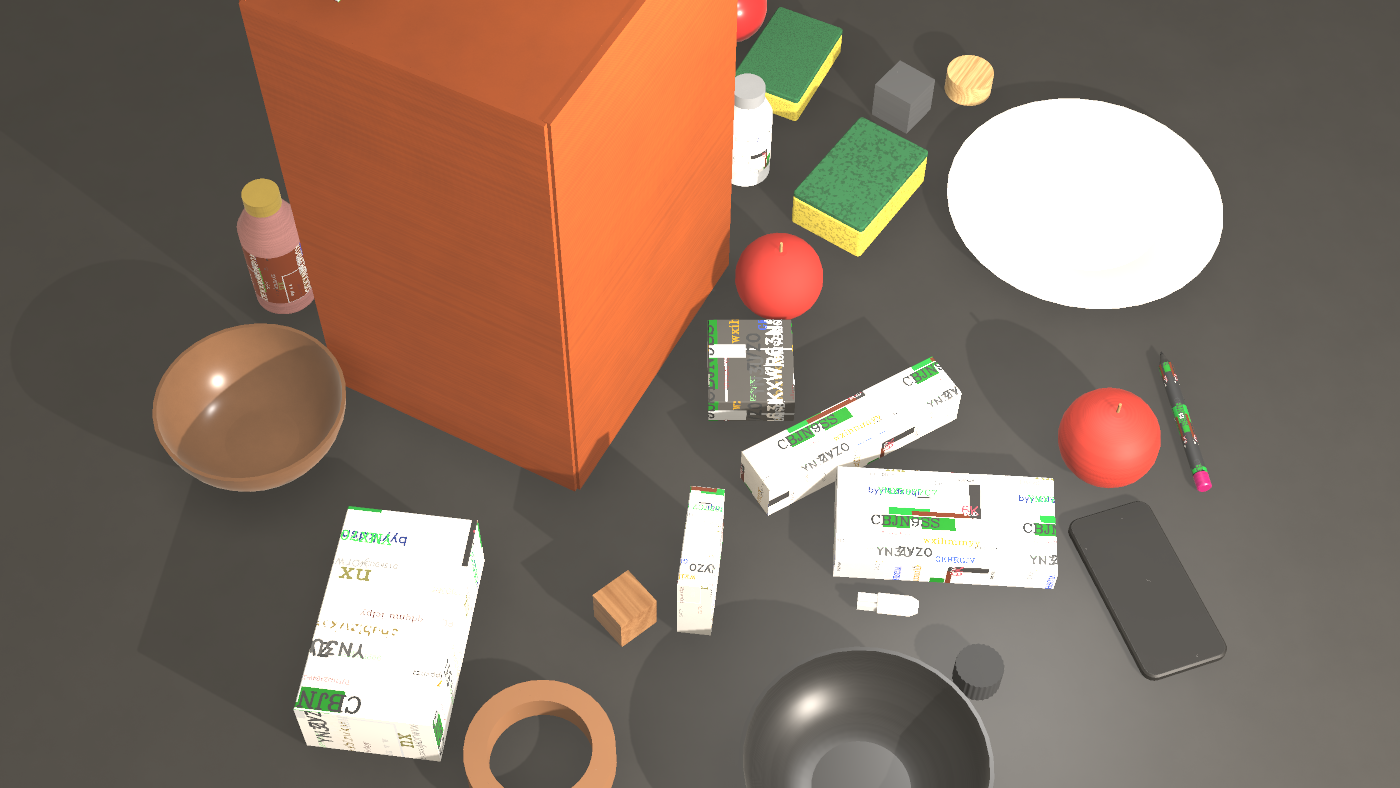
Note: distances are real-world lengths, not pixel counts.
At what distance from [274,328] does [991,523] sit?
591 mm

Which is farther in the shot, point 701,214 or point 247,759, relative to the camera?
point 701,214

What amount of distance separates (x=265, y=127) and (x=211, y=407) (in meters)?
0.317

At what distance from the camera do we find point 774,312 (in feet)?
5.220

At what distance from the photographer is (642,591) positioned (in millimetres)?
1440

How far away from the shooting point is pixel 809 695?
55.34 inches

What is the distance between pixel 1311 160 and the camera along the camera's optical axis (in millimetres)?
1735

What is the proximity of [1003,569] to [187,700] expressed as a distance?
61.9cm

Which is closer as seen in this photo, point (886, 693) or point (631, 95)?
point (631, 95)

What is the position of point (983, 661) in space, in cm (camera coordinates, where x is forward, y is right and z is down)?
(142.2, 21.0, 19.8)

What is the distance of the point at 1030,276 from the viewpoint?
5.382 ft

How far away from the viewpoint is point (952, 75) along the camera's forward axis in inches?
69.30

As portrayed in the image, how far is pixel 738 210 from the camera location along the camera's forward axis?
1.696 m

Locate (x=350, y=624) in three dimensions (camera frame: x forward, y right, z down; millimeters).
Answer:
(1391, -253, 167)

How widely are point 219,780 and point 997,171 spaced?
0.842 meters

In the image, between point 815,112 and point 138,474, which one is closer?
point 138,474

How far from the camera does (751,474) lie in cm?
150.8
